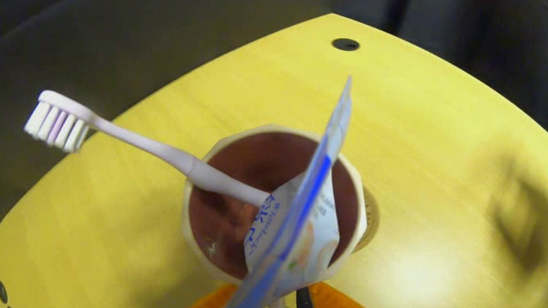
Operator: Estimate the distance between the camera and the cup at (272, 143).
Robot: 13 cm.
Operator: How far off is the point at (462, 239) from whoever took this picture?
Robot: 21 cm.
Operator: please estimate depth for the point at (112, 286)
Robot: 20 cm.
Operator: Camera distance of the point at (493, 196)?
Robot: 23 cm.
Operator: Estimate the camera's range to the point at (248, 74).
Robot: 38 cm.
